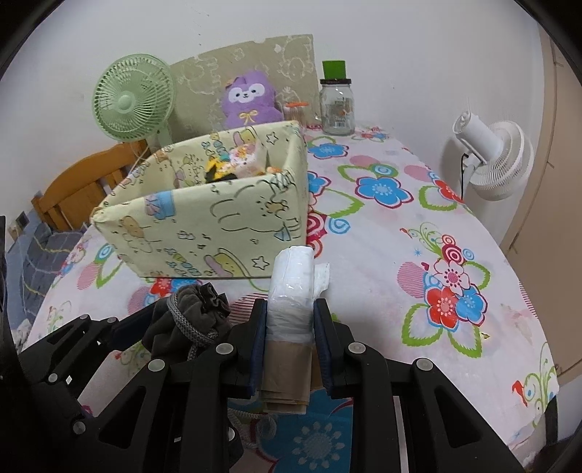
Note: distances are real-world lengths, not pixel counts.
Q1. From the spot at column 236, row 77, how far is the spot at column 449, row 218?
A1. around 58 cm

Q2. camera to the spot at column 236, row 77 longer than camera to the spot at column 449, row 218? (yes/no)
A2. yes

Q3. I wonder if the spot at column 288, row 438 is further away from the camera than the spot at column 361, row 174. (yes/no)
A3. no

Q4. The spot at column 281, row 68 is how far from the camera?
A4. around 45 cm

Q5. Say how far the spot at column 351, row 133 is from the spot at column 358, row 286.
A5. around 43 cm

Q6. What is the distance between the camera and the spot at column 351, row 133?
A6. around 46 cm

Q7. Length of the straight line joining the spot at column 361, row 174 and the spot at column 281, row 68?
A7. around 42 cm

